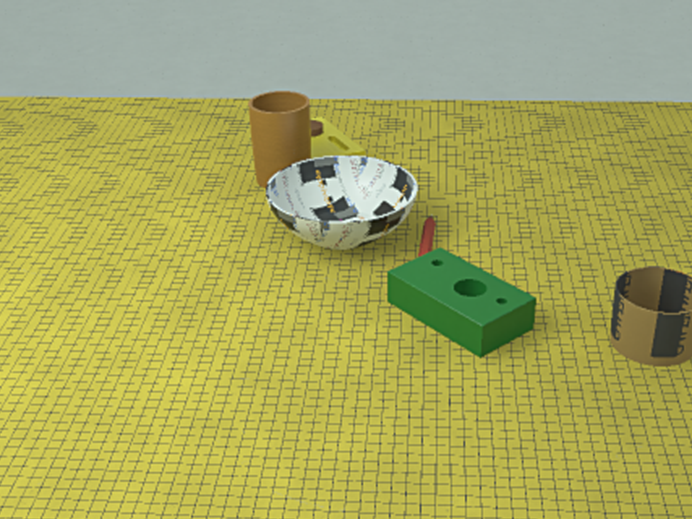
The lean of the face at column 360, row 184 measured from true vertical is 38 deg.
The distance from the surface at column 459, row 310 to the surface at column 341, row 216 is 19.7 cm.
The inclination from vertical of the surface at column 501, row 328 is 0 deg.
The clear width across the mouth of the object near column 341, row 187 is 11.8 cm.
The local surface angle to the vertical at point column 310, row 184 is 35 deg.
